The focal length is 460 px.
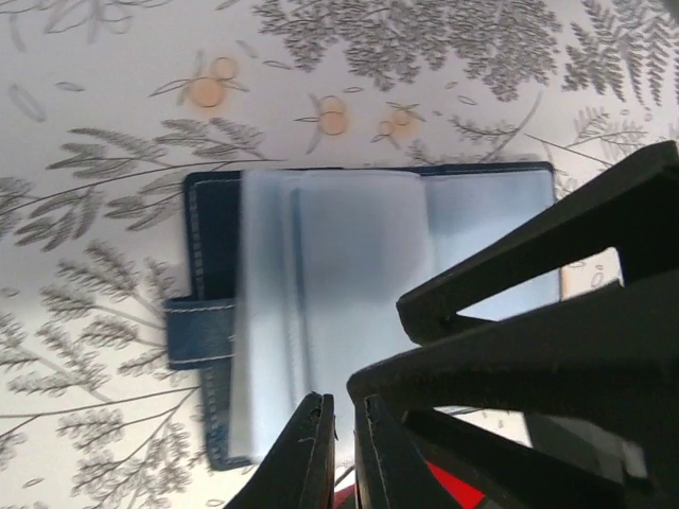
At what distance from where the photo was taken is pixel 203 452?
162 millimetres

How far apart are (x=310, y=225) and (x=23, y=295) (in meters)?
0.09

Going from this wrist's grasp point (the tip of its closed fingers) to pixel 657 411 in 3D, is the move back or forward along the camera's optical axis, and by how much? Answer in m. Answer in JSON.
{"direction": "back", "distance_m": 0.037}

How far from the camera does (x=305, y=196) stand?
0.506ft

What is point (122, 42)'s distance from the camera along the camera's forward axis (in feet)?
0.50

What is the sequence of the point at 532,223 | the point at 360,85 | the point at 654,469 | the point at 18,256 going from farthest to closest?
the point at 360,85 → the point at 18,256 → the point at 532,223 → the point at 654,469

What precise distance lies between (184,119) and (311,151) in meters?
0.05

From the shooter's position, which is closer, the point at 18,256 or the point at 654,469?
the point at 654,469

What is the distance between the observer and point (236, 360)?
0.492 feet

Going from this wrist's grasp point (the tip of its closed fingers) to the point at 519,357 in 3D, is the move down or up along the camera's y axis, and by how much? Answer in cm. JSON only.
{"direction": "up", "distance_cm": 1.7}

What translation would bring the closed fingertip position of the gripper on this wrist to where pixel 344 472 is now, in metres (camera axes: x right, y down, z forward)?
(0.000, 0.049, 0.080)

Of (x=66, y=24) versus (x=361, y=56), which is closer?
(x=66, y=24)

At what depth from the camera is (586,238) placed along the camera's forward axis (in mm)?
106

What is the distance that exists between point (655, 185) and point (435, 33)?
127 mm

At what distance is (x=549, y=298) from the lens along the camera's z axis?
0.21 m

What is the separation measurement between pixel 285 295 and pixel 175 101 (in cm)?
7.7

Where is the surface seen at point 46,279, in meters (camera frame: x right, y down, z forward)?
(-0.094, 0.008, 0.145)

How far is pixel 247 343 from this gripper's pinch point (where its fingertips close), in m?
0.06

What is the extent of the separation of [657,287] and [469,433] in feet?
0.19

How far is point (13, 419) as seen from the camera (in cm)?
14.2

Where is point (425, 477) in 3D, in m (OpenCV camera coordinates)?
(0.011, 0.030, 0.061)

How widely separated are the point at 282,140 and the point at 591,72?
16.0 centimetres

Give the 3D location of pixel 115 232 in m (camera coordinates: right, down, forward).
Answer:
(-0.075, -0.007, 0.152)

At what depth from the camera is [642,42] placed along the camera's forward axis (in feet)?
0.77

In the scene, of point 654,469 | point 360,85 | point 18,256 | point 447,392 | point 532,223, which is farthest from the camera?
point 360,85

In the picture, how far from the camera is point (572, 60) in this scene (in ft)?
0.72
